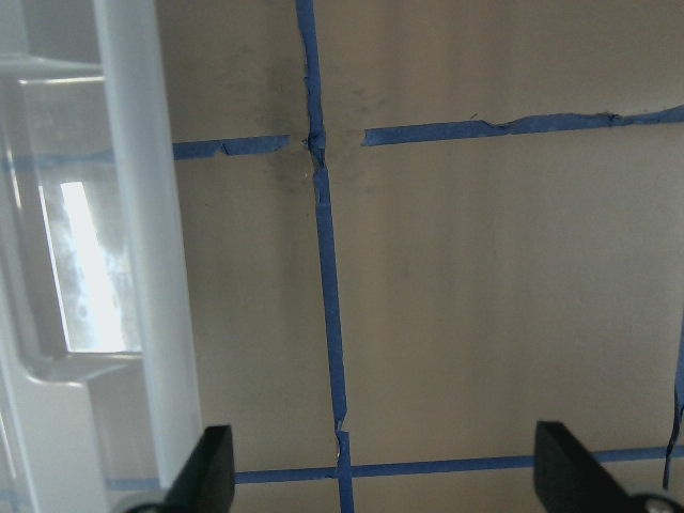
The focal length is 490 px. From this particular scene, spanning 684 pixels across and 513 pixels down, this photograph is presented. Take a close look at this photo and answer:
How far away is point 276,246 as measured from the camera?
322mm

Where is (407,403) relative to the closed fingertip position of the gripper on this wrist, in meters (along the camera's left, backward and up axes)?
(-0.031, -0.191, -0.047)

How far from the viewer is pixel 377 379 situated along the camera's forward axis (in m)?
0.346

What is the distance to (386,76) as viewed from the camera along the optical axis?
0.294 meters

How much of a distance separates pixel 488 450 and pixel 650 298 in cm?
15.4

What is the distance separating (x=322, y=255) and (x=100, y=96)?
0.546 ft

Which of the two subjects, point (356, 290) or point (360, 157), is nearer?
point (360, 157)

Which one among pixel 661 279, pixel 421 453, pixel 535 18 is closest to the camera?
pixel 535 18

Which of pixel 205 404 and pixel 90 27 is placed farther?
pixel 205 404

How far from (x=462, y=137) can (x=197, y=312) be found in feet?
0.681

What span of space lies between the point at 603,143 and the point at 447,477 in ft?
0.840

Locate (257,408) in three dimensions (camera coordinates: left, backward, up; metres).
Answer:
(0.065, -0.354, -0.111)

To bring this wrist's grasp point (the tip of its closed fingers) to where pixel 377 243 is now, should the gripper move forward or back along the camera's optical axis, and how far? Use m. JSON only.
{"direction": "forward", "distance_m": 0.161}

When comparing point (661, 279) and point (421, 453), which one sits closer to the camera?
point (661, 279)

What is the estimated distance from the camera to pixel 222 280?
1.078 ft

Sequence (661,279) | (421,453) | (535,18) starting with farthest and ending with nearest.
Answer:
(421,453) → (661,279) → (535,18)

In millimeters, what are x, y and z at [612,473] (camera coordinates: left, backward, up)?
(-196, -364, -164)

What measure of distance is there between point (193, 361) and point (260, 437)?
75mm

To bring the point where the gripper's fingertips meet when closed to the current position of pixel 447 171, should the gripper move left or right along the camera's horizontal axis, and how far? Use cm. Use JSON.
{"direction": "right", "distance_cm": 5.1}

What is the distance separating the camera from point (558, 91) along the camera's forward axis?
0.295m

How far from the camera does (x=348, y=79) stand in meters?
0.295

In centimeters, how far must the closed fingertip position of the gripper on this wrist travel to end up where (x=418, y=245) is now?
17.7

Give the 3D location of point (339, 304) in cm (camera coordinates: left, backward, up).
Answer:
(0.6, -33.2, -3.4)

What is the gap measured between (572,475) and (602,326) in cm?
24.2

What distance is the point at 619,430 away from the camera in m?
0.354

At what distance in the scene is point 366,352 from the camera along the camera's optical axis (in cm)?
34.1

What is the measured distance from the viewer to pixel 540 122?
0.982ft
